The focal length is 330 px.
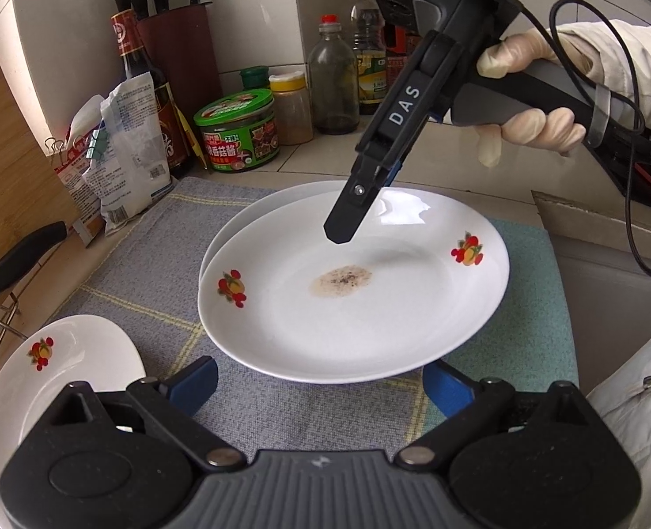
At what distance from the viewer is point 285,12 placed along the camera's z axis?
35.6 cm

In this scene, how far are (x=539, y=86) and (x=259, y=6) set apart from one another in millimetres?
396

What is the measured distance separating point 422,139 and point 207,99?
0.314 meters

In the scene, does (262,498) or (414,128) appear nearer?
(262,498)

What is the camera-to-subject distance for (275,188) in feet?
1.162

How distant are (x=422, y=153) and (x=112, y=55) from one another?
470 mm

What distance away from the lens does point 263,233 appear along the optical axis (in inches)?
8.38

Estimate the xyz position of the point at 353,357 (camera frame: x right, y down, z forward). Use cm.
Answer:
(1.4, 4.6, 15.8)

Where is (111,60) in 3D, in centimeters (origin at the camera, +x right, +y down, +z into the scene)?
(-30.9, -30.6, 33.7)

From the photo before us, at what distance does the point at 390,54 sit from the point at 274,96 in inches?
9.90

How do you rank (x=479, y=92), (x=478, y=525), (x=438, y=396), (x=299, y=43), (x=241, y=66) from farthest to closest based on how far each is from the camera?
(x=241, y=66), (x=299, y=43), (x=479, y=92), (x=438, y=396), (x=478, y=525)

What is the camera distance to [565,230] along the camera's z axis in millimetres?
337

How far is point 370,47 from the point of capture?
0.435m

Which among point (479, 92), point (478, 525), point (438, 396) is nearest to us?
point (478, 525)

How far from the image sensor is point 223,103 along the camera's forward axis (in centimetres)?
38.0

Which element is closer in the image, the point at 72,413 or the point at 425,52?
the point at 72,413

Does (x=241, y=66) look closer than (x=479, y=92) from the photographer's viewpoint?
No

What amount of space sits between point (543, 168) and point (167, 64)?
0.520m

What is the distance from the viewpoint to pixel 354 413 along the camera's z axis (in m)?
0.171

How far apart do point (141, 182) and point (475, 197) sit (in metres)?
0.371

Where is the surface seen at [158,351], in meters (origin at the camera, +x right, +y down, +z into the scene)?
(-0.121, 0.062, 0.210)

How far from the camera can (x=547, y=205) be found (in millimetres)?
325

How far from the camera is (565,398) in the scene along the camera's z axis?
7.4 centimetres
